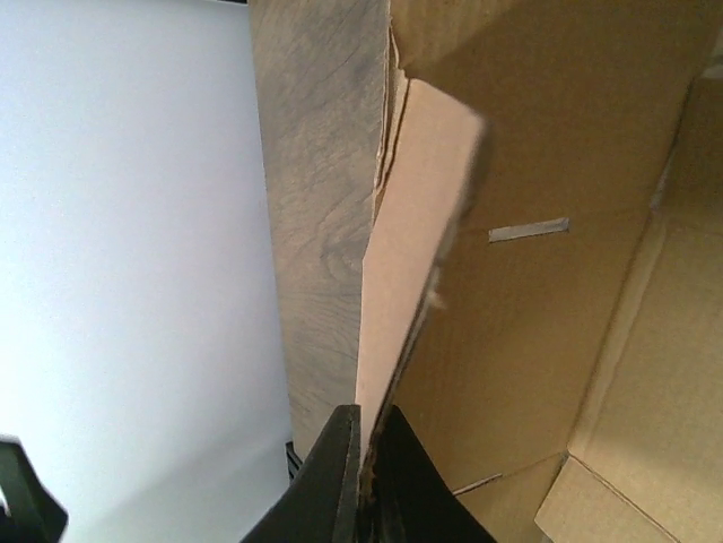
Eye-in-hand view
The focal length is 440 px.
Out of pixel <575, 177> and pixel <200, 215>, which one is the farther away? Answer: pixel <200, 215>
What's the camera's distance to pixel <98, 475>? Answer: 60.1 centimeters
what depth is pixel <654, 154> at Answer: 13.2 centimeters
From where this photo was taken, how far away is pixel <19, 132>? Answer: 57.6 centimeters
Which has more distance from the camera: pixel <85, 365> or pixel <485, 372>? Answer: pixel <85, 365>
